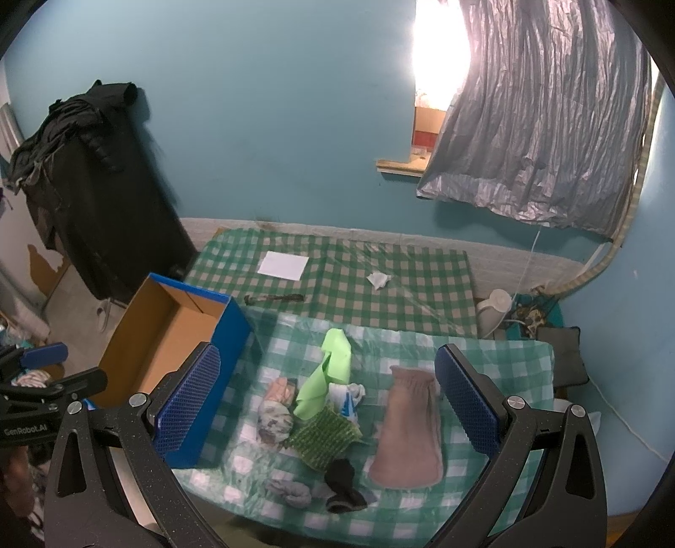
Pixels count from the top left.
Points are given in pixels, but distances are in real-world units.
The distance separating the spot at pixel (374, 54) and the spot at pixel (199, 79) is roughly 58 cm.
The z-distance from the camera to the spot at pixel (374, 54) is 51 cm.
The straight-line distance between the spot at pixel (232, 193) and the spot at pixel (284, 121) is 43 cm.
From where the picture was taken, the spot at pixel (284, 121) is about 74 cm away.
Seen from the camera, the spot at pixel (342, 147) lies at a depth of 78 cm.
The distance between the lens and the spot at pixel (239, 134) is 80 cm.
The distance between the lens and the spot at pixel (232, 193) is 104 cm.
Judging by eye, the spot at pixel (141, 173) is 89 cm from the camera.
